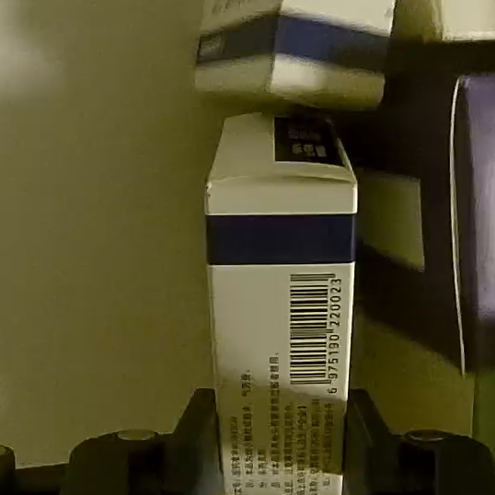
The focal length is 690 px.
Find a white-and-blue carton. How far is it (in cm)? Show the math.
Position in the image: (279, 309)
Endpoints: (211, 318), (352, 318)
Apparent size = 352 − 211 = 141 px
Actual size ≈ 2.5 cm
Distance = focal length × actual size / apparent size = 690 × 2.5 / 141 = 12.2 cm
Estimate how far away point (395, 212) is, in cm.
14.8
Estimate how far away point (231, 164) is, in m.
0.122
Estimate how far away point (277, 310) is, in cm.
12.1
